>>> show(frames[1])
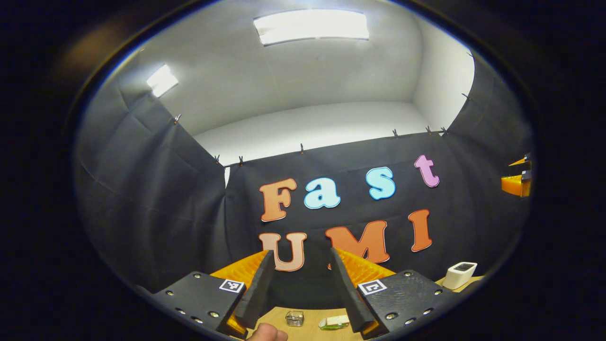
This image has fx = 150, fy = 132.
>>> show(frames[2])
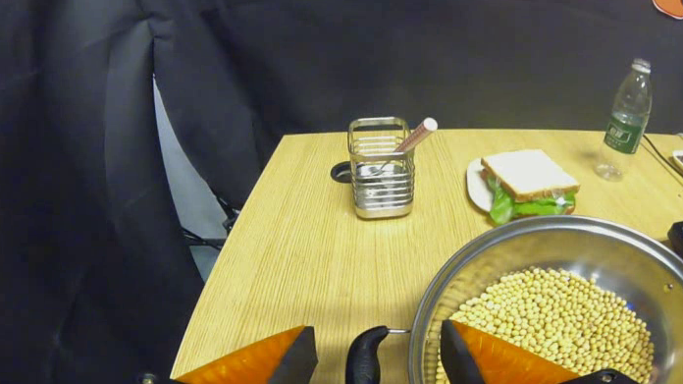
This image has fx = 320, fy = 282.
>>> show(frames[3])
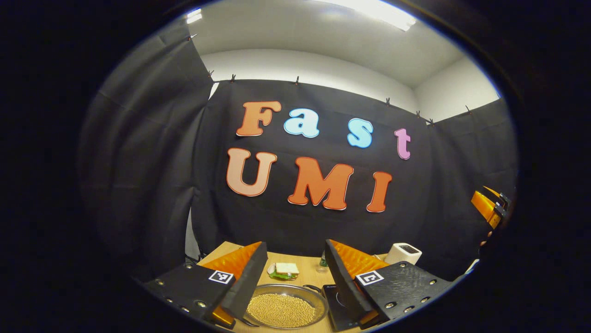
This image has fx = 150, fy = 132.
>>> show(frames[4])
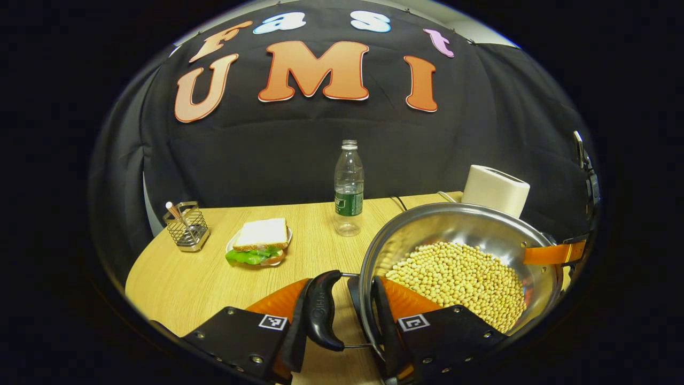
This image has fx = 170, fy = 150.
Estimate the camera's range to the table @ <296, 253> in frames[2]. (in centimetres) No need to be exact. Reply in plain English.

The table @ <296, 253> in frames[2] has a depth from the camera of 33 centimeters.

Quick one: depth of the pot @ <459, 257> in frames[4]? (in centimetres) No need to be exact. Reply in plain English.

Measured from the camera, the pot @ <459, 257> in frames[4] is 17 centimeters away.

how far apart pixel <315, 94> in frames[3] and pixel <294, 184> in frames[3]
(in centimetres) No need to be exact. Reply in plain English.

Taking depth into account, pixel <315, 94> in frames[3] and pixel <294, 184> in frames[3] are 61 centimeters apart.

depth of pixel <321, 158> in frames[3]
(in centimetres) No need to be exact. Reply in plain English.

From the lens, pixel <321, 158> in frames[3] is about 73 centimeters away.

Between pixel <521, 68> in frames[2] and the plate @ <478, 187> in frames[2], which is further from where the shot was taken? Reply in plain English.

Between pixel <521, 68> in frames[2] and the plate @ <478, 187> in frames[2], the one that lies farther from the camera is pixel <521, 68> in frames[2].

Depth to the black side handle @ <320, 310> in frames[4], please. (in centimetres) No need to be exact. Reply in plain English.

The black side handle @ <320, 310> in frames[4] has a depth from the camera of 8 centimeters.

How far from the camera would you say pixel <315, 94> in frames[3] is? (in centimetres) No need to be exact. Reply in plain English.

Along the camera's viewing axis, pixel <315, 94> in frames[3] is 78 centimeters out.

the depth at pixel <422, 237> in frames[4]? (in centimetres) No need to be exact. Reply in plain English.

The estimated depth of pixel <422, 237> in frames[4] from the camera is 19 centimeters.

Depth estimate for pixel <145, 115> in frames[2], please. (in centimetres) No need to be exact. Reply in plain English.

Pixel <145, 115> in frames[2] is at a depth of 53 centimeters.

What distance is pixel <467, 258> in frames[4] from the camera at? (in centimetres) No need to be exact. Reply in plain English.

Pixel <467, 258> in frames[4] sits 17 centimeters from the camera.

